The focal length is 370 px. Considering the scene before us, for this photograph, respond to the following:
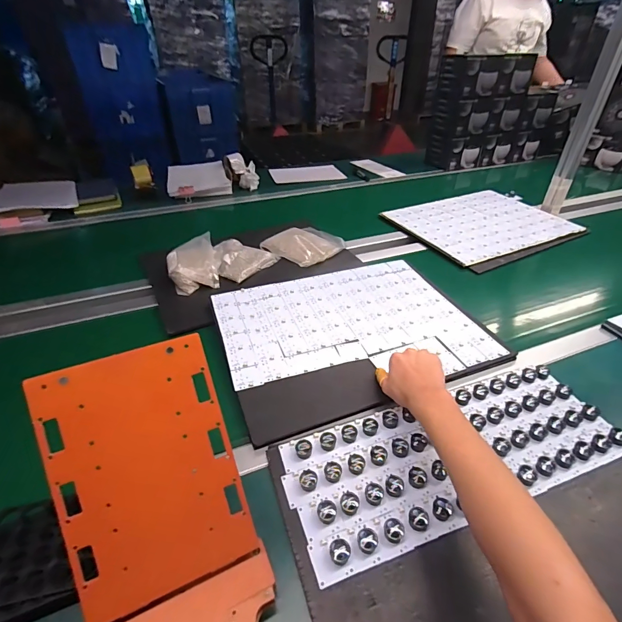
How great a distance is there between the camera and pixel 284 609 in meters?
0.38

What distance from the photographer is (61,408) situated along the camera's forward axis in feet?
1.13

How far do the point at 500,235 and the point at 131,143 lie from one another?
6.807 ft

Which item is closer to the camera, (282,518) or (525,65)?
(282,518)

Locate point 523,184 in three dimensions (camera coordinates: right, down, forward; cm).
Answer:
(96.0, -57.1, 166.6)

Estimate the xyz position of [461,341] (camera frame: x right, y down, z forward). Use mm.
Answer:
(278, 56, 678)

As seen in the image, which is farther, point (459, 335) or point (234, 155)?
point (234, 155)

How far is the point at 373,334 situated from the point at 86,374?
47.5 centimetres

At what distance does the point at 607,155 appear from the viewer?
1483 mm

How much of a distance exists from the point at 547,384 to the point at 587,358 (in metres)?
0.14

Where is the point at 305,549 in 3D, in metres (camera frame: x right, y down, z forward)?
(-0.006, 0.270, 0.416)

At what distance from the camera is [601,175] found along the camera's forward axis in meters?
1.52

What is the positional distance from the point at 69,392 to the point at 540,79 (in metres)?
2.32

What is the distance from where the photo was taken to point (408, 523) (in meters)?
0.44

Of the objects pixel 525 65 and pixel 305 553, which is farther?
pixel 525 65

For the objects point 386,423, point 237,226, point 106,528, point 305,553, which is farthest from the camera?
point 237,226

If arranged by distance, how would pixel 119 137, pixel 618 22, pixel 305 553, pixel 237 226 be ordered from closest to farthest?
pixel 305 553 → pixel 618 22 → pixel 237 226 → pixel 119 137

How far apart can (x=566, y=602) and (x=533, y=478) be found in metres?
0.24

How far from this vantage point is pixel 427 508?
1.474 feet

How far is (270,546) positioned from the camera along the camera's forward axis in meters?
0.42

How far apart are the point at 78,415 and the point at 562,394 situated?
2.177 feet

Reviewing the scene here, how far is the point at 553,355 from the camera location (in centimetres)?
66.4

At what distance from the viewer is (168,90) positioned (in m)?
2.06
